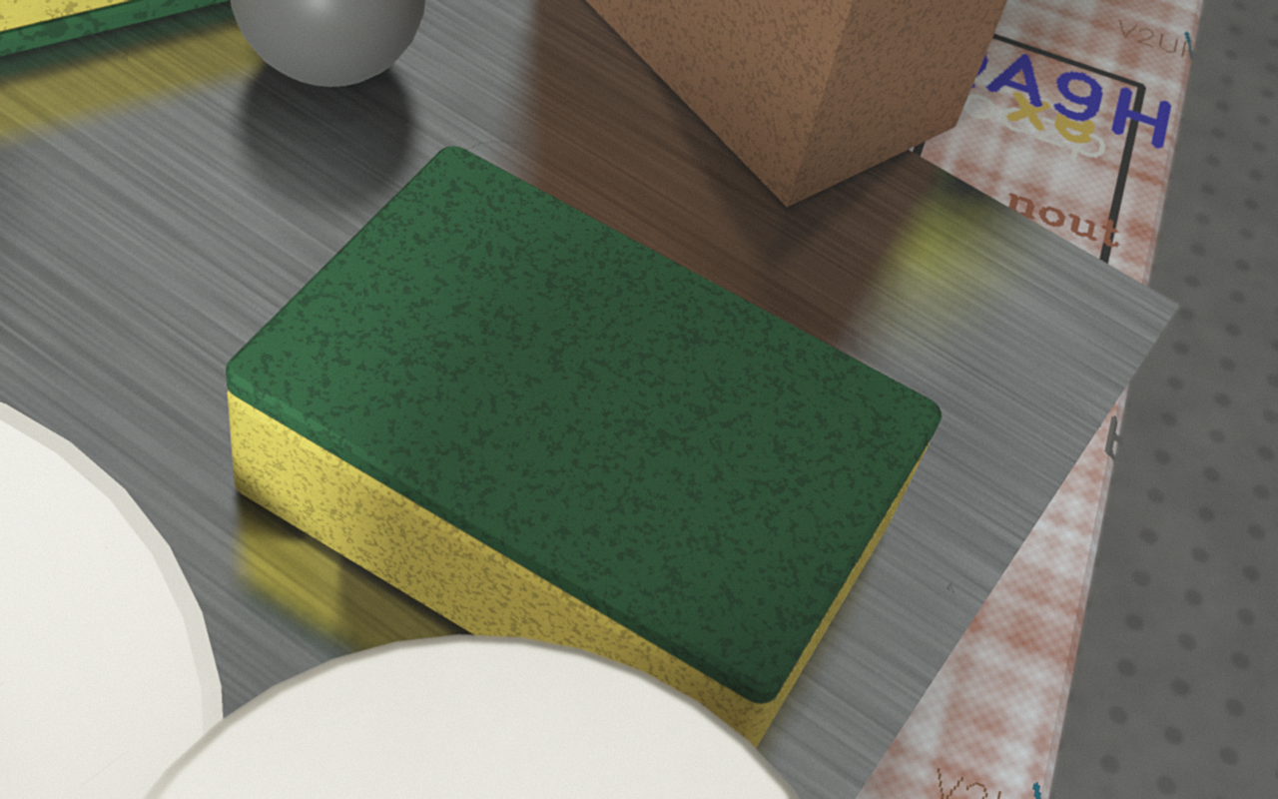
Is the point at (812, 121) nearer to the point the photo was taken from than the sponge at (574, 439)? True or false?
False
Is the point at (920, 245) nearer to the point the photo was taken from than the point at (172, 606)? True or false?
False
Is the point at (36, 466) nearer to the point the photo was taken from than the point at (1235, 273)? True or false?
True
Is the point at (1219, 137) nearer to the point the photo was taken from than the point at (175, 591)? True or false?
False
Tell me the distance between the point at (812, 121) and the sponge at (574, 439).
10.9 centimeters
